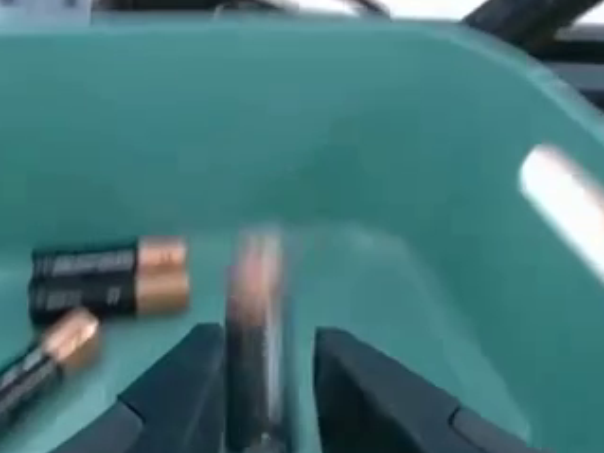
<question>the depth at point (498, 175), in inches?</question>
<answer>7.7</answer>
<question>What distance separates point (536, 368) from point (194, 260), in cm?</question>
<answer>11.0</answer>
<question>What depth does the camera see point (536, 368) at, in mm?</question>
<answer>182</answer>
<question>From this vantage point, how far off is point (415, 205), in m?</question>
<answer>0.220</answer>
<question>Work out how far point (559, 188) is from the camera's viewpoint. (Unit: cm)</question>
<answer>29.9</answer>
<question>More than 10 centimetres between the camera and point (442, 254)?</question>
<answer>Yep.</answer>
